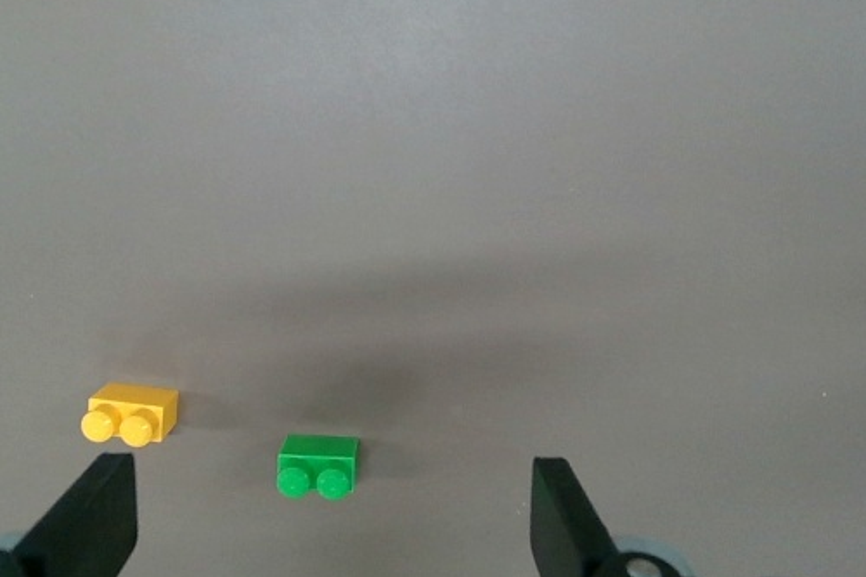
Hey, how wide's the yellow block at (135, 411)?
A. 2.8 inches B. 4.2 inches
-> A. 2.8 inches
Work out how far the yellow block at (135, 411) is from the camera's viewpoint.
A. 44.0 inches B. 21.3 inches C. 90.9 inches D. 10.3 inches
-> B. 21.3 inches
